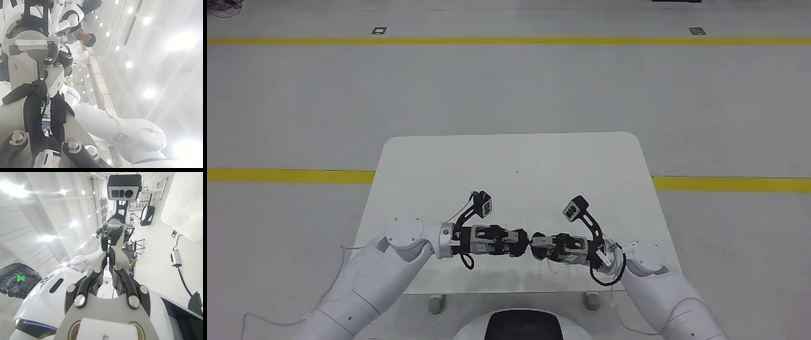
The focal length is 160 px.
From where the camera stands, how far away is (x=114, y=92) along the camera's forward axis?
6.032m

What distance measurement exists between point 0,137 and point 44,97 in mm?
46

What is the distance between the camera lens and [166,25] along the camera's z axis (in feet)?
16.777

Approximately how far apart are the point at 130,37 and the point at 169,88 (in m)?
2.194

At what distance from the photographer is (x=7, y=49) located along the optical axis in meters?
0.176

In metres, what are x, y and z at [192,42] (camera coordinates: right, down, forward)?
(1.836, -0.842, 4.590)

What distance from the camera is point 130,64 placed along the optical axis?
596.5 cm

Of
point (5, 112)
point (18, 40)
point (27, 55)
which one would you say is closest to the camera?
point (5, 112)

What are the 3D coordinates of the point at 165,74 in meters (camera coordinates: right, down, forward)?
(1.496, -0.190, 5.021)

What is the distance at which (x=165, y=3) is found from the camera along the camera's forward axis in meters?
5.205

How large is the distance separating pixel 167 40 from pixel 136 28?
1.209 meters

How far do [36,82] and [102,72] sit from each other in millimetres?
6432

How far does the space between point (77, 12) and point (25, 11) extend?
1899 millimetres

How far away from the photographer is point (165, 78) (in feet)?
16.435

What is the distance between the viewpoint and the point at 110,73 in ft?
21.035

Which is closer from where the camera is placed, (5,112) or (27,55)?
(5,112)

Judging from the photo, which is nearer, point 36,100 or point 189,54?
point 36,100

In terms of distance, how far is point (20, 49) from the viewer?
0.170 m

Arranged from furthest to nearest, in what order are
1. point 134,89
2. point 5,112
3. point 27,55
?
point 134,89
point 27,55
point 5,112

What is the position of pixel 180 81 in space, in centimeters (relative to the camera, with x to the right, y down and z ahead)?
(171.6, 0.6, 470.9)

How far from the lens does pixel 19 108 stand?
10.6 centimetres

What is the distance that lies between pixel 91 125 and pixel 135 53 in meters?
5.512

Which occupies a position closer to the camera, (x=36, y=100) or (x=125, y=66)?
(x=36, y=100)
